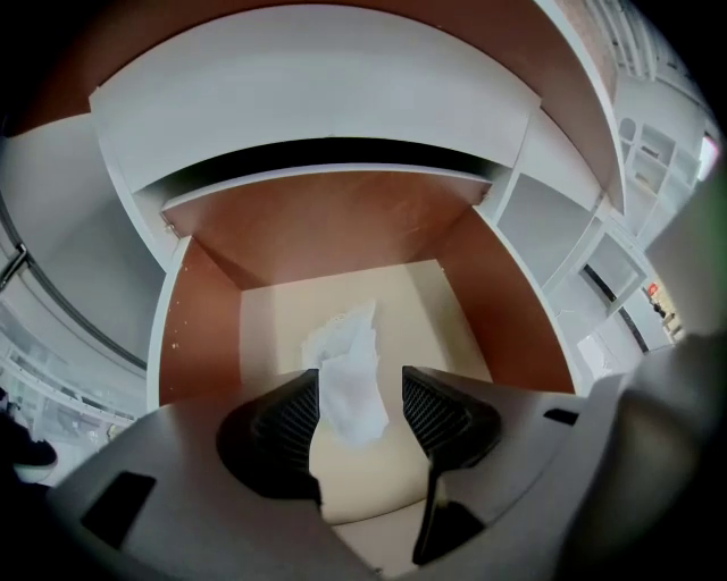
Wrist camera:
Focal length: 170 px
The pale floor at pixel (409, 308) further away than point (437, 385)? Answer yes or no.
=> yes
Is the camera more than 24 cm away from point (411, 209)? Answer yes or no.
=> no
